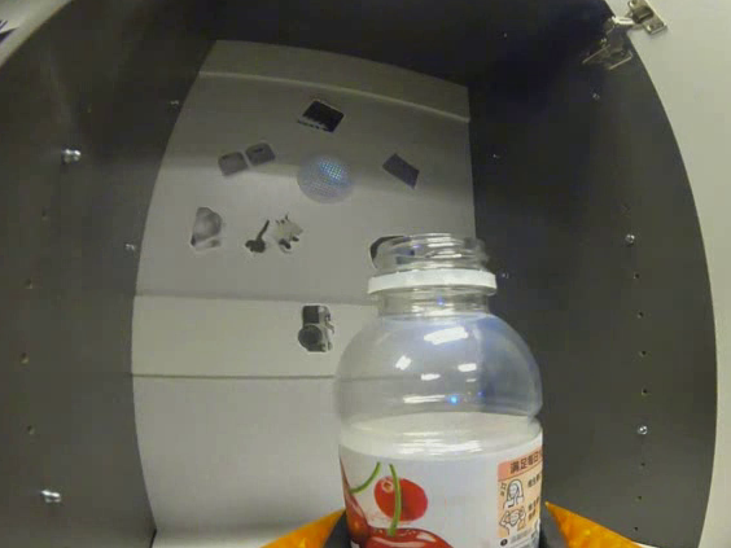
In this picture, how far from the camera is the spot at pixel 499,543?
about 8.2 centimeters
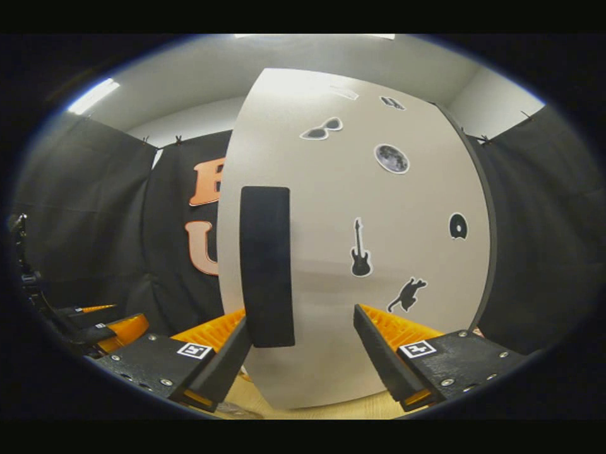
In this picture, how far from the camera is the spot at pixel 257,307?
about 12.5 centimeters
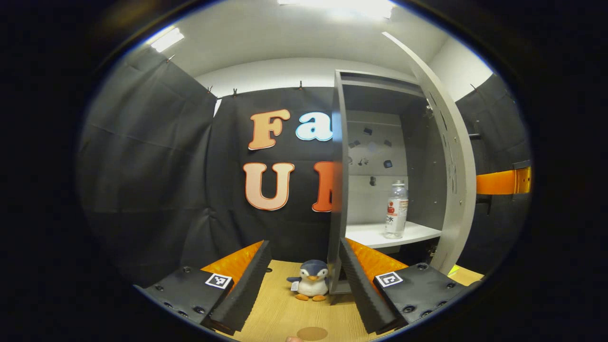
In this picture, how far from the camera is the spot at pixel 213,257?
about 73.0 centimeters
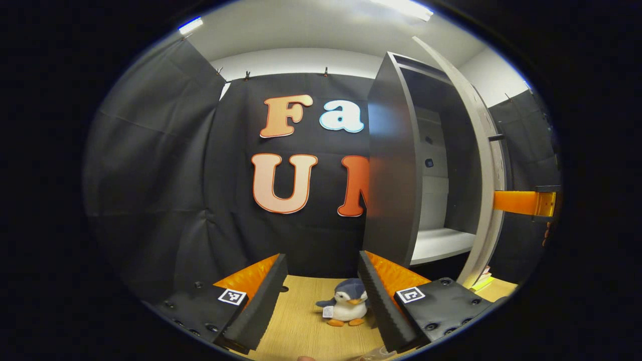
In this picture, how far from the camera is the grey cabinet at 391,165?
about 38.1 centimeters
